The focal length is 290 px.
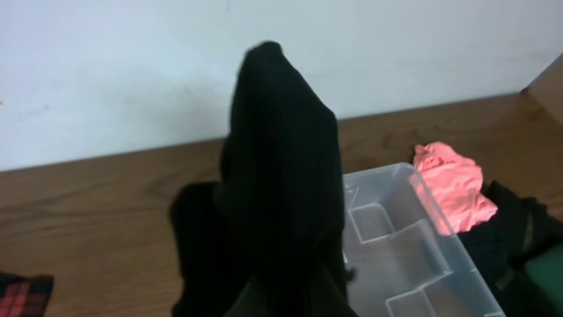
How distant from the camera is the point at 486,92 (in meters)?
0.826

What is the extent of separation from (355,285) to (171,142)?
46.7 cm

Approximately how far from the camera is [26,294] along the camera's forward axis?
1.440 feet

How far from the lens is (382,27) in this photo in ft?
1.740

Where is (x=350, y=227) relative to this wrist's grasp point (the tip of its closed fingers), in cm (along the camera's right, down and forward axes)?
(13.2, 9.9, 45.7)

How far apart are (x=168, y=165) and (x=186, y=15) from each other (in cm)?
30.6

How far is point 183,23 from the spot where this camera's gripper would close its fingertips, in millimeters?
424

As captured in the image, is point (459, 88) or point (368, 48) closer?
point (368, 48)

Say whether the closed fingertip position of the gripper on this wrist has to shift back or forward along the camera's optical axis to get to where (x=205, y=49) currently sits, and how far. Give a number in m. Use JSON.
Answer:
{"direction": "forward", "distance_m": 0.368}

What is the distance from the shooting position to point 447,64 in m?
0.673

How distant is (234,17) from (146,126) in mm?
278

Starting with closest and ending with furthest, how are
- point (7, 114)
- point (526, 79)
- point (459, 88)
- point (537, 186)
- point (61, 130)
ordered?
point (7, 114) → point (61, 130) → point (537, 186) → point (459, 88) → point (526, 79)

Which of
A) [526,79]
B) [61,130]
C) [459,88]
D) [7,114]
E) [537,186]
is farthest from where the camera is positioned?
[526,79]

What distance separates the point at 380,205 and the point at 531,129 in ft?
1.781

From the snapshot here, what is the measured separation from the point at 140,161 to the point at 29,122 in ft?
0.616

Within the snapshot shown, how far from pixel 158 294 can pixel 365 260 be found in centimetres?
36.1

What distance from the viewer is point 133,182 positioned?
1.862ft

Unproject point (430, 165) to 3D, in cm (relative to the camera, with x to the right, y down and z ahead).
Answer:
(31.7, 1.5, 61.1)

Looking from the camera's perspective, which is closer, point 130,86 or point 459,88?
point 130,86

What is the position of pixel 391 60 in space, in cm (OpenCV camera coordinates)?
(23.3, -21.1, 60.8)

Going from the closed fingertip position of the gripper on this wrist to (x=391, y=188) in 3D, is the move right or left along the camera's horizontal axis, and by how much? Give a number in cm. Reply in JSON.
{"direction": "right", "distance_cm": 20.7}

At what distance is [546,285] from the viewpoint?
483 mm

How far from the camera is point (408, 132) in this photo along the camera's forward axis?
0.718 m

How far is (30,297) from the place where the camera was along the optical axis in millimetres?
438

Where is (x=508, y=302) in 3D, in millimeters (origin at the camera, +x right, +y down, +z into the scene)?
(380, 242, 478)

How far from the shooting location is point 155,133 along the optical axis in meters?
0.584

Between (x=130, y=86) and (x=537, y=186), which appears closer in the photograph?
(x=130, y=86)
